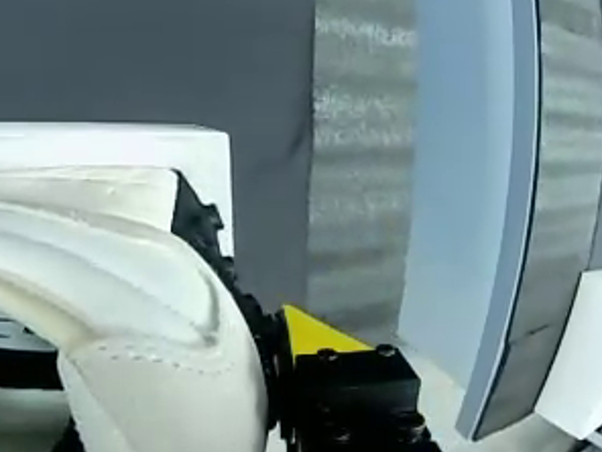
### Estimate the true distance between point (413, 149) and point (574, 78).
Around 37.3 centimeters

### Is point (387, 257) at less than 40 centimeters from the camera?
No

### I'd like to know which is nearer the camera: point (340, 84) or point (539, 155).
Point (340, 84)

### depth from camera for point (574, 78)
Around 57.5 centimeters

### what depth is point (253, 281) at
Around 42.7 centimeters

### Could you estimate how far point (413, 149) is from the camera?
Around 46.8 centimeters

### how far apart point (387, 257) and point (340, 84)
Around 20.2 centimeters

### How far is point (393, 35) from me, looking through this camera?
Around 42.3 centimeters

